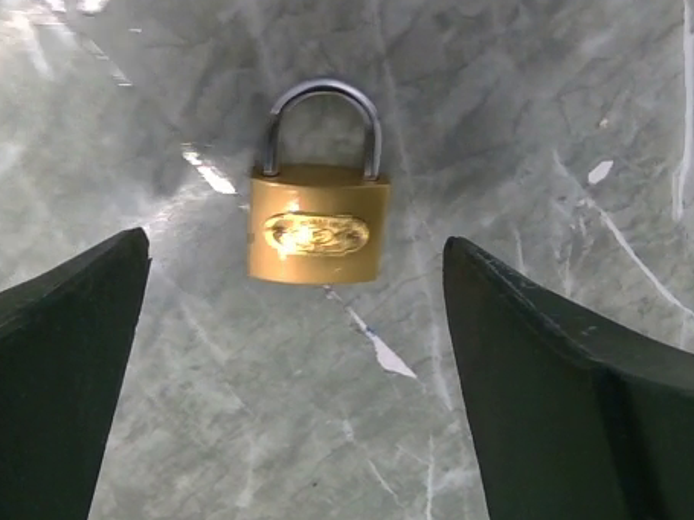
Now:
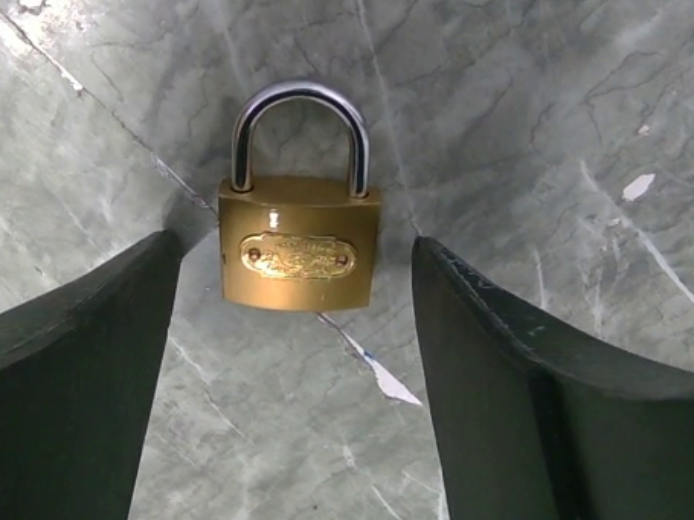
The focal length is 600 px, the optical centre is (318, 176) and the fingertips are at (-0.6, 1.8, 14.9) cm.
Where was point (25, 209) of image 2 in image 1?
[65, 197]
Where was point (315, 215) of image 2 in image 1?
[333, 197]
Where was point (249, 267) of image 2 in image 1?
[272, 245]
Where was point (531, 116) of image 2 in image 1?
[513, 111]
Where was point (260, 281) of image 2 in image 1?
[281, 257]
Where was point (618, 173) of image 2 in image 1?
[583, 160]
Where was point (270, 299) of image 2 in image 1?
[289, 274]
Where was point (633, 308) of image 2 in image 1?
[597, 280]
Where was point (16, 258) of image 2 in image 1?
[52, 244]
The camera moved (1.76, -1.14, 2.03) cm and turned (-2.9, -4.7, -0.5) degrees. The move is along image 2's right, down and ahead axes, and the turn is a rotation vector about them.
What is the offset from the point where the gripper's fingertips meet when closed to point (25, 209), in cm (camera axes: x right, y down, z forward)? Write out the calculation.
Same point in image 1: (65, 197)
Lens distortion: small
With the camera's turn undone = (65, 197) rotated by (2.9, 4.7, 0.5) degrees = (121, 164)
Disparity in x = 121 - 25 = 96 px
Pixels from centre = 121 - 318 = -197 px
Depth = (focal length · move right - pixels from centre · move ahead) / disparity = (600 · 1.76 - (-197) · 2.03) / 96 = (1056 - (-399.91)) / 96 = 1455.91 / 96 = 15.2 cm
Right of the camera = (x - centre x) · depth / focal length = (25 - 318) · 15.2 / 600 = -7.4 cm
Down from the camera = (y - centre y) · depth / focal length = (209 - 176) · 15.2 / 600 = 0.8 cm
Offset = (right, down, depth) - fingertips = (-7.4, 0.8, 15.2) - (-0.6, 1.8, 14.9) = (-6.8, -1.0, 0.3) cm
If I closed now, would that point be between the fingertips? no
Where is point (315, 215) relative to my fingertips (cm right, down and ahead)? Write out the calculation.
Same point in image 1: (333, 197)
Lens distortion: small
With the camera's turn undone = (333, 197) rotated by (2.9, 4.7, 0.5) degrees = (382, 167)
Disparity in x = 382 - 315 = 67 px
Pixels from centre = 382 - 318 = 64 px
Depth = (focal length · move right - pixels from centre · move ahead) / disparity = (600 · 1.76 - 64 · 2.03) / 67 = (1056 - 129.92) / 67 = 926.08 / 67 = 13.8 cm
Right of the camera = (x - centre x) · depth / focal length = (315 - 318) · 13.8 / 600 = -0.1 cm
Down from the camera = (y - centre y) · depth / focal length = (215 - 176) · 13.8 / 600 = 0.9 cm
Offset = (right, down, depth) - fingertips = (-0.1, 0.9, 13.8) - (-0.6, 1.8, 14.9) = (0.5, -0.9, -1.1) cm
If I closed now, would that point be between the fingertips? maybe
